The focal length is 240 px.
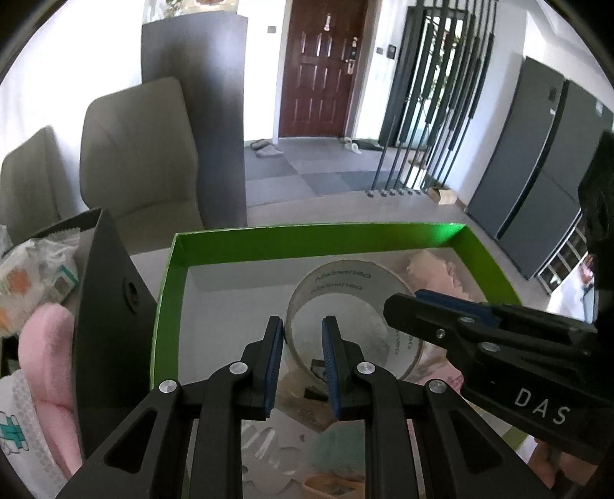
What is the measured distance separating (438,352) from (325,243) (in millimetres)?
128

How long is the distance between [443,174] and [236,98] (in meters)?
1.984

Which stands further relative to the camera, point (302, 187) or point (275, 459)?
point (302, 187)

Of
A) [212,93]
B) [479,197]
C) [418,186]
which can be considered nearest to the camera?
[212,93]

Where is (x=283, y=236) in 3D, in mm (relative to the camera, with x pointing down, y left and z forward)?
(-17, 16, 172)

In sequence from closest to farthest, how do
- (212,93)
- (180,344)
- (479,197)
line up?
(180,344) < (212,93) < (479,197)

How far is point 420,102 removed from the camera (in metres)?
1.311

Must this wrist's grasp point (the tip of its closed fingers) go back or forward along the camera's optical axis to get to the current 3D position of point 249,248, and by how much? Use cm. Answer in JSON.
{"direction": "forward", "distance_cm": 4.4}

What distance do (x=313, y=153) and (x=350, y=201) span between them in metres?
0.879

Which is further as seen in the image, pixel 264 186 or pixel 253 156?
pixel 253 156

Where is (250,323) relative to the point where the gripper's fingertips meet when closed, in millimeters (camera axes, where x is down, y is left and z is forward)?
(11, 40, 33)

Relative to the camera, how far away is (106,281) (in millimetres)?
93

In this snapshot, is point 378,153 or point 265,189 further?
point 378,153

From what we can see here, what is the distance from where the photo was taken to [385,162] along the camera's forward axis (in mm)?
2031

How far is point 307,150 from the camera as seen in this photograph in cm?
225.0

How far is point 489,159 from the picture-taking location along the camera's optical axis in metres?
1.398

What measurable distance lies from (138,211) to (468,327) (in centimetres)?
93.1

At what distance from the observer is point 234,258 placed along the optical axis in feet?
0.585

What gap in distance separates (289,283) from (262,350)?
101 millimetres

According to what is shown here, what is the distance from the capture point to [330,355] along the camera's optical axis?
8.6 cm

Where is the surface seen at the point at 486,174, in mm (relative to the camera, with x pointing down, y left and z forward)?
(-726, -1537, 1468)

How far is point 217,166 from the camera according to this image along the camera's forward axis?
885 mm

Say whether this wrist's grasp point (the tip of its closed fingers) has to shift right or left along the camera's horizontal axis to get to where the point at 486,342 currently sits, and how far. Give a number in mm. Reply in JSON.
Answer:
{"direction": "right", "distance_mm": 74}

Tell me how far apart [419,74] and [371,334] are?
6.202 ft

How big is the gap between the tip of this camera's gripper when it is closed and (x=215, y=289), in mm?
81

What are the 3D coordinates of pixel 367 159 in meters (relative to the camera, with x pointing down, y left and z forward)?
(-1.055, -0.656, 2.259)

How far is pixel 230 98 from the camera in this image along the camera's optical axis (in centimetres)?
69.9
